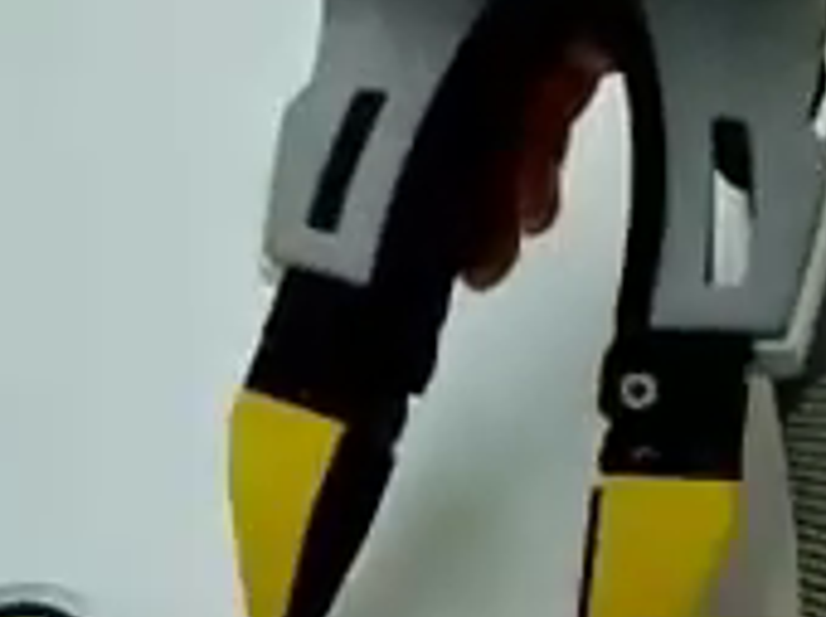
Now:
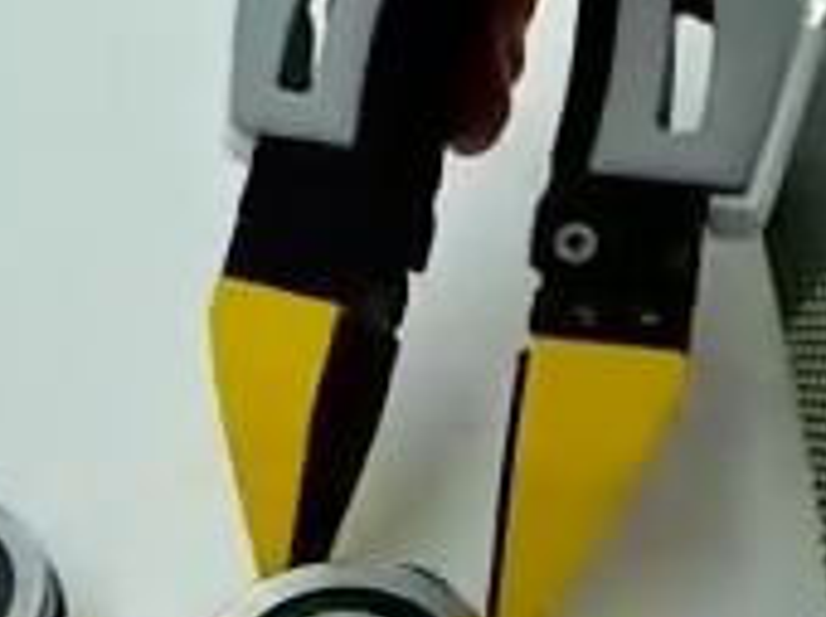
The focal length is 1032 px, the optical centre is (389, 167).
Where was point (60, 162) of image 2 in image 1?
[116, 259]
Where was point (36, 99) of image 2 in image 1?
[89, 192]
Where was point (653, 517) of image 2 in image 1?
hidden
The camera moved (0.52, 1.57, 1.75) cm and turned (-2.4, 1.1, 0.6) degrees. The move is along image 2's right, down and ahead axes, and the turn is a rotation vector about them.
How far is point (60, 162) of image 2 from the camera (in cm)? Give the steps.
Same point in image 1: (116, 259)
Lens distortion: too large to triangulate
Depth ≈ 26.3 cm
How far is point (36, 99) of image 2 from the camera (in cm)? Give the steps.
Same point in image 1: (89, 192)
Lens distortion: too large to triangulate
Depth ≈ 29.4 cm
